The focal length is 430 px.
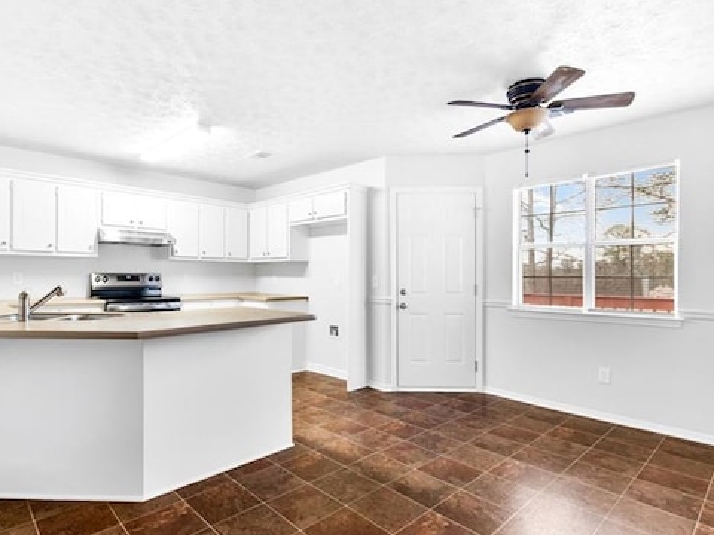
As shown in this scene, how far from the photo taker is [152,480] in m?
2.23

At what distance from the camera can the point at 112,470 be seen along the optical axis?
2.18 m

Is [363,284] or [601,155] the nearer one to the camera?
[601,155]

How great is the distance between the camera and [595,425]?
3718 millimetres

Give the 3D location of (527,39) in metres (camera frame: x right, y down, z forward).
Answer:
(0.89, -1.22, 2.40)

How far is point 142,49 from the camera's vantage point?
2.32 meters

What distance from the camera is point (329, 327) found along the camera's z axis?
17.5 ft

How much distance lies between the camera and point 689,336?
3.54 m

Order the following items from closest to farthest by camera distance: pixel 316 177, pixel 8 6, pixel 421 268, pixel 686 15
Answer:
1. pixel 8 6
2. pixel 686 15
3. pixel 421 268
4. pixel 316 177

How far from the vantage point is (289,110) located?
131 inches

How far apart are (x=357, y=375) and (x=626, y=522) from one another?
2.67m

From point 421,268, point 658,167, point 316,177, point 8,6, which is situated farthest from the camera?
point 316,177

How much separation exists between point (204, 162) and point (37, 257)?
204cm

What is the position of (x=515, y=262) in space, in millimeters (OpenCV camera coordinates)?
(1551, -47, 4447)

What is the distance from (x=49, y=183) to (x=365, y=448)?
4.01 m

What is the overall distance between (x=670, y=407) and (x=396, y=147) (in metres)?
3.19

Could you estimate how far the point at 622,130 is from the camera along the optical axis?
3855 millimetres

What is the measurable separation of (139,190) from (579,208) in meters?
4.61

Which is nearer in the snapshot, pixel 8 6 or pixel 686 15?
pixel 8 6

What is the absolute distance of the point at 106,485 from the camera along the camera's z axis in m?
2.17

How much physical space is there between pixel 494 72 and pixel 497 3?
713mm

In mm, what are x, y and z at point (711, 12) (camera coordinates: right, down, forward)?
(1684, -1223, 2257)
